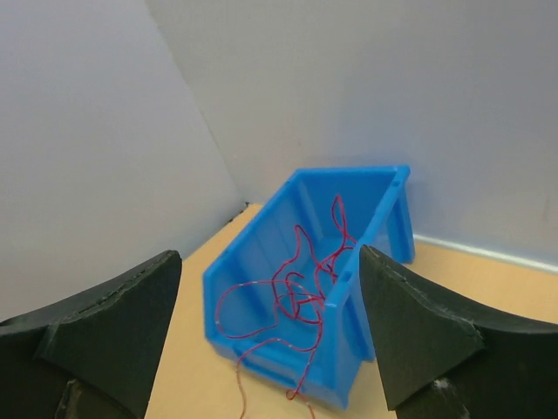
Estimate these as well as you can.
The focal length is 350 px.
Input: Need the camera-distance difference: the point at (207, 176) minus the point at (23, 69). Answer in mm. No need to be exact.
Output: 215
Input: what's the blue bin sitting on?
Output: a light wood-coloured surface
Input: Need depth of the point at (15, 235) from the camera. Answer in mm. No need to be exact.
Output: 468
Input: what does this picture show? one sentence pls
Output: A wrist or gripper camera view of a blue bin with a tangle of red cord spilling out of it, between two black gripper fingers.
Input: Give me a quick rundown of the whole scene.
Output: A blue open-top bin sits on a light wood-coloured surface with pale walls behind it. Tangled red cord or string lies inside the bin and hangs over its near side. Two dark gripper fingers come in from the lower left and right.
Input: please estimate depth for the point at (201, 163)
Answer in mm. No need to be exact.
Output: 650
